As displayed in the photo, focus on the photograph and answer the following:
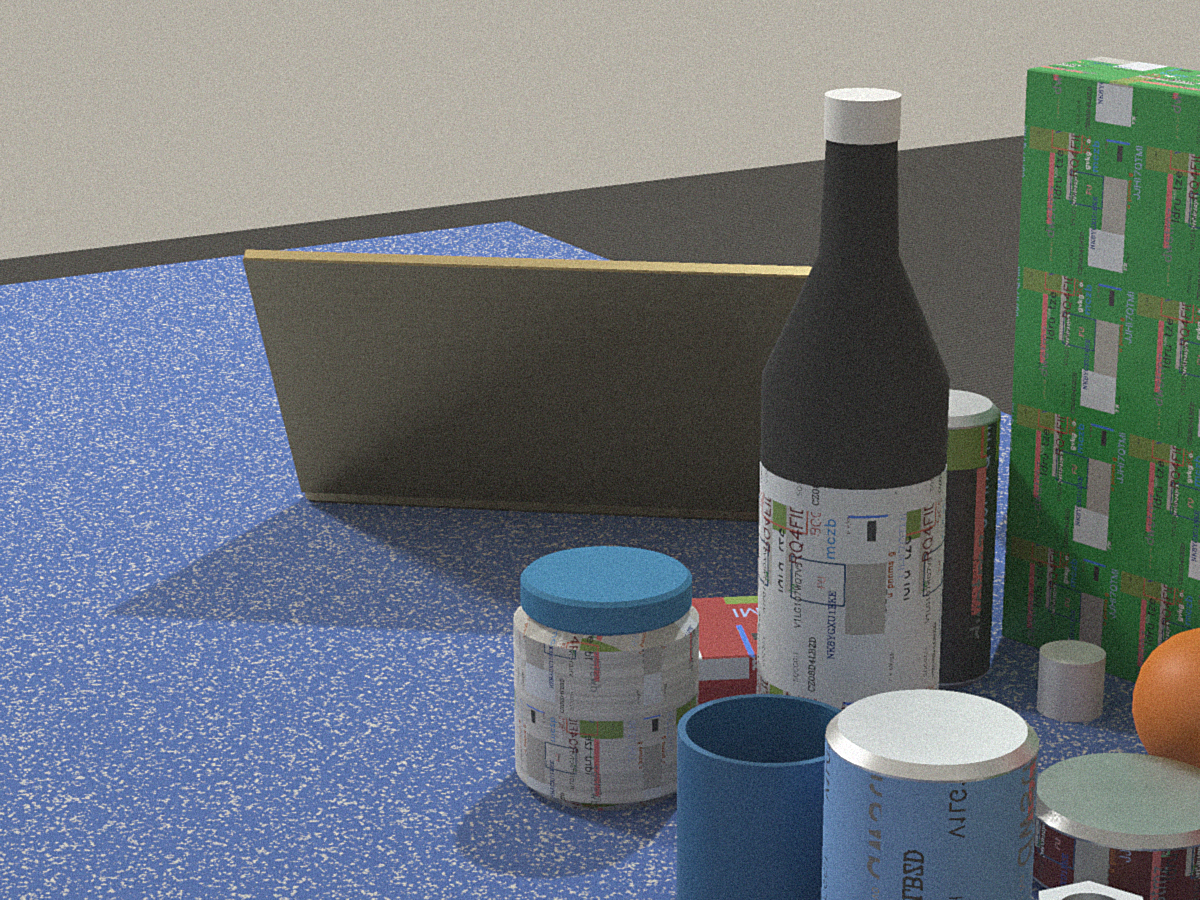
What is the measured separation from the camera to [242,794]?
112.8 cm

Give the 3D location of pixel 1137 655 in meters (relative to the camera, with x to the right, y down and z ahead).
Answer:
(0.252, 0.097, 1.238)

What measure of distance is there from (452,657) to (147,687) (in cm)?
14.7

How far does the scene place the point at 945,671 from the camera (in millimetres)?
1229

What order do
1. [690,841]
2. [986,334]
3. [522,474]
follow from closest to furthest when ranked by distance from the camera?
[690,841] < [522,474] < [986,334]

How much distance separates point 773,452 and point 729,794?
15.8cm

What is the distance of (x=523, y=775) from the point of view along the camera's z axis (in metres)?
1.125

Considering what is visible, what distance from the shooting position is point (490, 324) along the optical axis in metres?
1.376

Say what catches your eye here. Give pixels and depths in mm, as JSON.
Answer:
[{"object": "mug", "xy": [751, 804], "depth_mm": 965}, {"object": "cylinder", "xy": [1071, 681], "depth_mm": 1194}]

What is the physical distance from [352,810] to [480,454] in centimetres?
37.7

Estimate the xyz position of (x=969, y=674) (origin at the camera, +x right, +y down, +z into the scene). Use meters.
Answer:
(0.173, 0.105, 1.234)

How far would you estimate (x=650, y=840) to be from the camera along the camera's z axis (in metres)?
1.084

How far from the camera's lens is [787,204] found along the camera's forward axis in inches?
231.81

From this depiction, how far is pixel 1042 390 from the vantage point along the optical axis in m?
1.250

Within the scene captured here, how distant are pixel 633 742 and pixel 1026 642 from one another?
0.275m

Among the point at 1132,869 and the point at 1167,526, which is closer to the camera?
the point at 1132,869

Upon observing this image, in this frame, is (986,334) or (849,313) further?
(986,334)

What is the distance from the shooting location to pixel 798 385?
104.3cm
